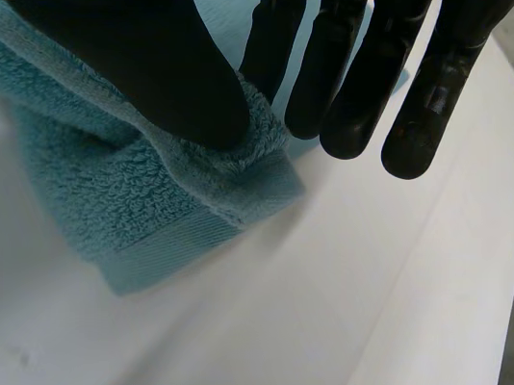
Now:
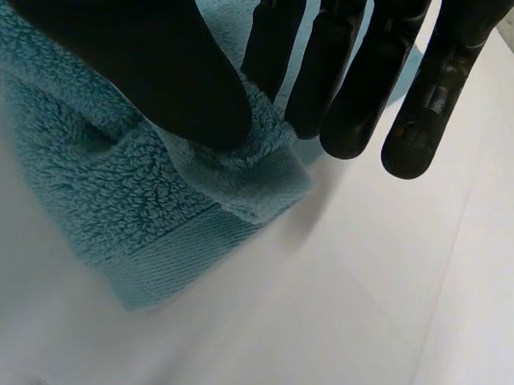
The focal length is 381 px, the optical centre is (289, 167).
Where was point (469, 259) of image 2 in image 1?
[426, 263]
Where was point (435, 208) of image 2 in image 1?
[397, 215]
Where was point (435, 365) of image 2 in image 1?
[378, 357]
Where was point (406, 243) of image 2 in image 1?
[362, 248]
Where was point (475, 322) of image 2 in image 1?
[425, 322]
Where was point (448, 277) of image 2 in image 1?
[402, 280]
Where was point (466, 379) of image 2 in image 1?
[408, 372]
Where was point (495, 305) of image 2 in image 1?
[448, 307]
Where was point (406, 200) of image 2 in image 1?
[367, 208]
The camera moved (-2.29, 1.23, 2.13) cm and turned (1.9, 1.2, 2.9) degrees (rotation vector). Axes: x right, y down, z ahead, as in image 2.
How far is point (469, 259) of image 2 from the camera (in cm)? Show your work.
In image 1: (426, 263)
Lens distortion: small
Without the rotation = (426, 263) rotated by (-1.9, -1.2, -2.9) degrees = (423, 269)
Shift in x = 423 - 469 = -46 px
Pixels from centre = 423 - 289 = 134 px
Depth = (focal length * move right - pixels from centre * move ahead) / shift = (381 * (-2.29) - 134 * 2.13) / (-46) = (-872.49 - 285.42) / (-46) = -1157.91 / (-46) = 25.2 cm
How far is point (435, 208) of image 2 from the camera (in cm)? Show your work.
In image 1: (397, 215)
Lens distortion: small
Without the rotation = (397, 215) rotated by (-1.9, -1.2, -2.9) degrees = (391, 222)
Shift in x = 391 - 435 = -44 px
Pixels from centre = 391 - 289 = 102 px
Depth = (focal length * move right - pixels from centre * move ahead) / shift = (381 * (-2.29) - 102 * 2.13) / (-44) = (-872.49 - 217.26) / (-44) = -1089.75 / (-44) = 24.8 cm
